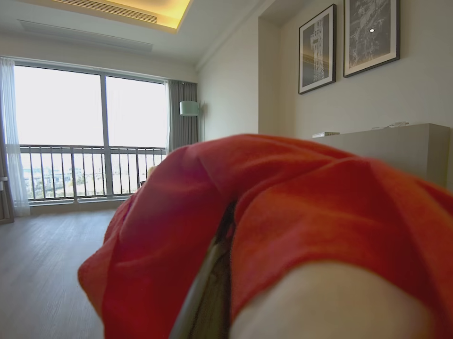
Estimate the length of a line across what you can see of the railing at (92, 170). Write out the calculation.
Actual size ≈ 72.2 cm
Endpoints: (92, 198), (93, 146)
Apparent size = √((93 - 92)² + (198 - 146)²) = 52 px
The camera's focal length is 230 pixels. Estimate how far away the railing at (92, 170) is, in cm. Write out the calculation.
Distance = focal length × actual size / apparent size = 230 × 72.2 / 52 = 319.3 cm
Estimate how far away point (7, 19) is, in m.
2.38
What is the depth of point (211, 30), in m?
2.68
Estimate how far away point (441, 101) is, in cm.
117.2
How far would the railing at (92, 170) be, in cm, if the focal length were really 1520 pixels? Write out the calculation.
Distance = focal length × actual size / apparent size = 1520 × 72.2 / 52 = 2110.5 cm
